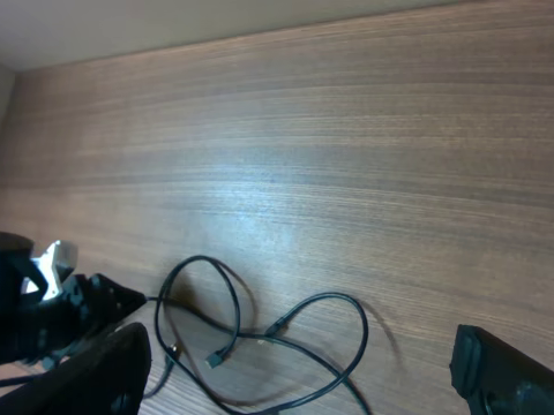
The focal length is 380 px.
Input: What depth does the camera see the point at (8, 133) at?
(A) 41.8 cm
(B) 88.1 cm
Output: B
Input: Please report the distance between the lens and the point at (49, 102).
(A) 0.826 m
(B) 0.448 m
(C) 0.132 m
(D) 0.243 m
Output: A
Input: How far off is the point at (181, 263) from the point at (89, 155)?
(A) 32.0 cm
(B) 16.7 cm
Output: A
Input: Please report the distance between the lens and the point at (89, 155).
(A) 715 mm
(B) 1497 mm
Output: A
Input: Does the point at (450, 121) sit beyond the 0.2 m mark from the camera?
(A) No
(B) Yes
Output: B
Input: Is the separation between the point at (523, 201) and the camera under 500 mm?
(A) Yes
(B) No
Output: A
